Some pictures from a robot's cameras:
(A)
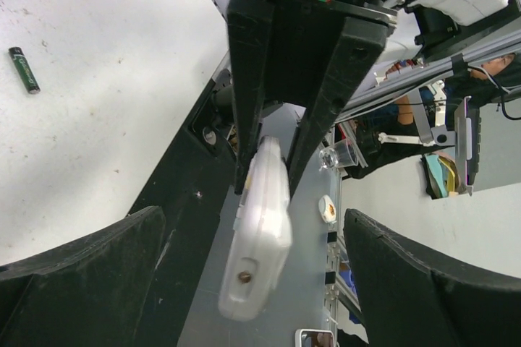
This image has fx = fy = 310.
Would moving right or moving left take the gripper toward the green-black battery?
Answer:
Left
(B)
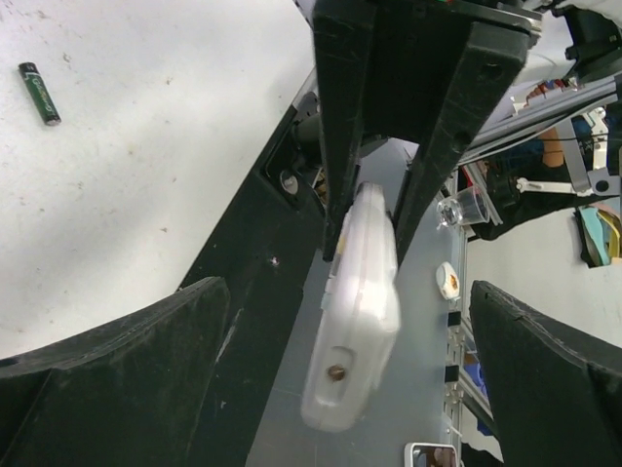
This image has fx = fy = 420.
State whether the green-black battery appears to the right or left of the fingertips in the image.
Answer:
Left
